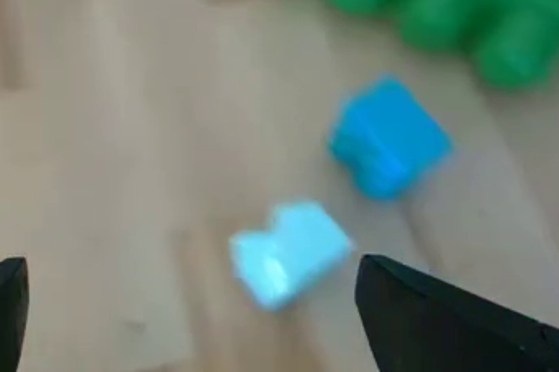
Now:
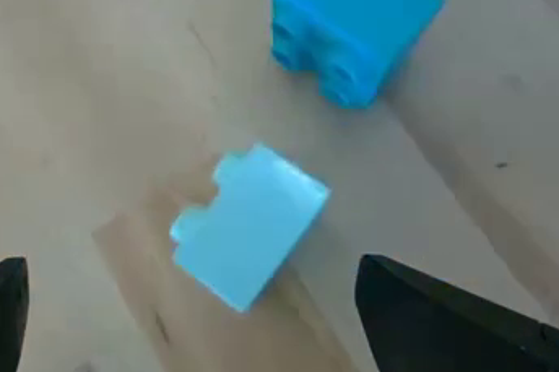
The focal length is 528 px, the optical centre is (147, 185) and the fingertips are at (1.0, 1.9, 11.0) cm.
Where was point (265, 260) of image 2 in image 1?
[298, 276]
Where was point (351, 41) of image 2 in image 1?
[385, 151]
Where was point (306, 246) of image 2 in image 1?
[321, 284]
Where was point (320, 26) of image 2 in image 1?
[368, 138]
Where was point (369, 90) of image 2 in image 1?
[390, 189]
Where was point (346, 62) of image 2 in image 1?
[378, 164]
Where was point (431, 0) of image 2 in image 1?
[444, 143]
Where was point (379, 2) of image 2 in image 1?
[411, 135]
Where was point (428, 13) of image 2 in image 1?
[440, 150]
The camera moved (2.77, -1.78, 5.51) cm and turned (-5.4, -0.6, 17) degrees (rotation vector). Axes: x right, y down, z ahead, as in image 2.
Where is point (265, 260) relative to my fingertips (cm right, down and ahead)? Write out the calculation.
Same point in image 1: (298, 276)
Lens distortion: small
With the camera's turn undone = (298, 276) rotated by (5.4, 0.6, -17) degrees = (315, 178)
Parallax in y = 178 − 260 = -82 px
Pixels from centre = 178 − 185 = -7 px
Depth = (focal length × move down − pixels from centre × move ahead) ÷ parallax = (528 × (-1.78) − (-7) × 5.51) ÷ (-82) = (-939.84 − (-38.57)) ÷ (-82) = -901.27 ÷ (-82) = 11.0 cm
Right of the camera = (x − centre x) × depth ÷ focal length = (265 − 147) × 11.0 ÷ 528 = 2.5 cm
Down from the camera = (y − centre y) × depth ÷ focal length = (260 − 185) × 11.0 ÷ 528 = 1.6 cm
From the fingertips = (right, down, depth) − fingertips = (2.5, 1.6, 11.0) − (1.0, 1.9, 11.0) = (1.5, -0.3, 0.0) cm
If I closed now, would that point be between the fingertips? yes
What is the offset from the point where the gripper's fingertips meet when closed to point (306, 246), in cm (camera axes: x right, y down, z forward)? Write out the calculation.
Same point in image 1: (321, 284)
Lens distortion: small
With the camera's turn undone = (321, 284) rotated by (5.4, 0.6, -17) degrees = (340, 179)
Parallax in y = 179 − 246 = -67 px
Pixels from centre = 179 − 185 = -6 px
Depth = (focal length × move down − pixels from centre × move ahead) ÷ parallax = (528 × (-1.78) − (-6) × 5.51) ÷ (-67) = (-939.84 − (-33.06)) ÷ (-67) = -906.78 ÷ (-67) = 13.5 cm
Right of the camera = (x − centre x) × depth ÷ focal length = (306 − 147) × 13.5 ÷ 528 = 4.1 cm
Down from the camera = (y − centre y) × depth ÷ focal length = (246 − 185) × 13.5 ÷ 528 = 1.6 cm
From the fingertips = (right, down, depth) − fingertips = (4.1, 1.6, 13.5) − (1.0, 1.9, 11.0) = (3.1, -0.3, 2.5) cm
If I closed now, would that point be between the fingertips? no
